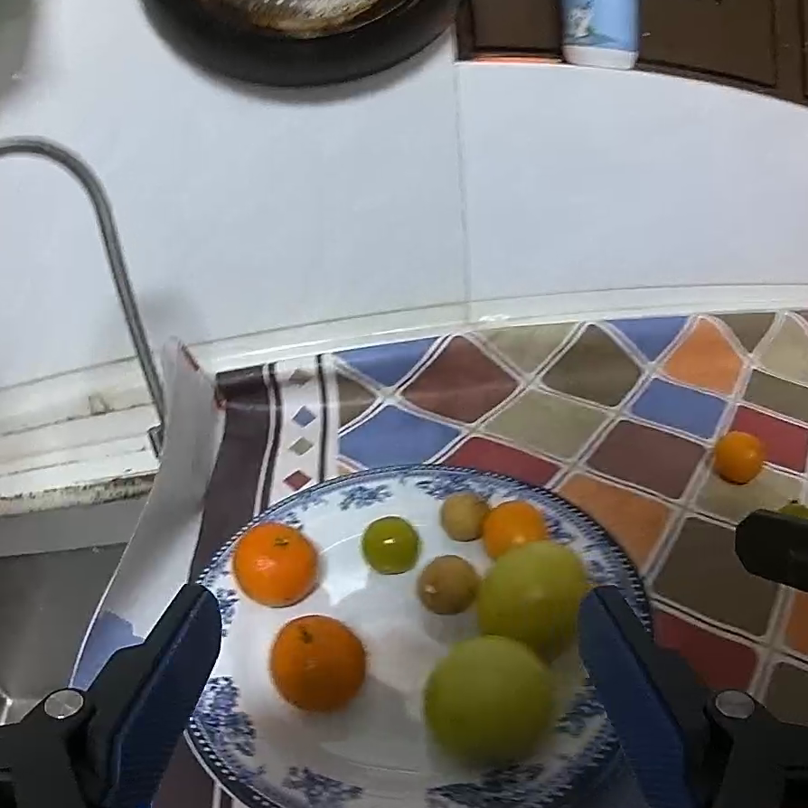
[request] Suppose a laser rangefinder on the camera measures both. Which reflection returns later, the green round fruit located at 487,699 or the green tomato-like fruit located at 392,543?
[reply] the green tomato-like fruit
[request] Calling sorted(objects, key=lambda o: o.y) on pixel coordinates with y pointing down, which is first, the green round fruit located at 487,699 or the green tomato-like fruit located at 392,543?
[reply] the green tomato-like fruit
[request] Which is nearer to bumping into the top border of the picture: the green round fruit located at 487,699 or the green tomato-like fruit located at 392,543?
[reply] the green tomato-like fruit
